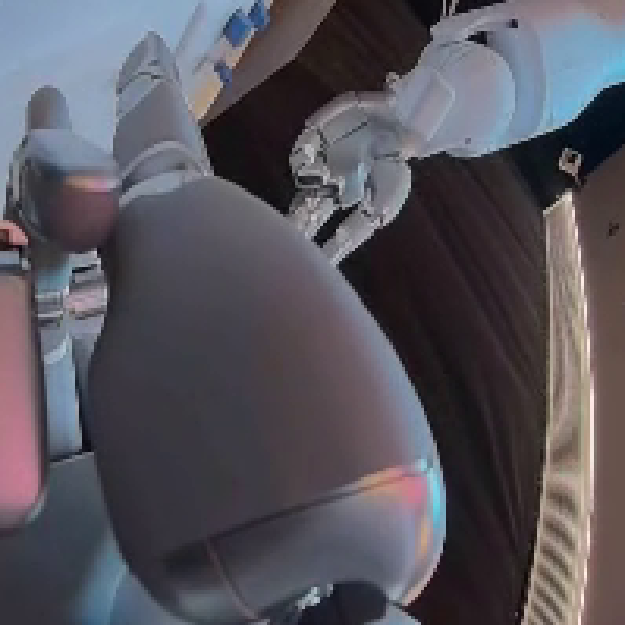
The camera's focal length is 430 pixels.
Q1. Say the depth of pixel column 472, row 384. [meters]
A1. Maybe 1.612 meters.

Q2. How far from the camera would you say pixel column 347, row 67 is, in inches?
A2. I'd say 64.4 inches.

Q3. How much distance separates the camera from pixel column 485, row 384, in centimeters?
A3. Its depth is about 168.3 centimeters.

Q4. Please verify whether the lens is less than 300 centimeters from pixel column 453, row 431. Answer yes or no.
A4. yes

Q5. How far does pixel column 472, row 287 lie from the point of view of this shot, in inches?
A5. Approximately 71.1 inches.

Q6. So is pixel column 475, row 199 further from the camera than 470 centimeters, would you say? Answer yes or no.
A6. no

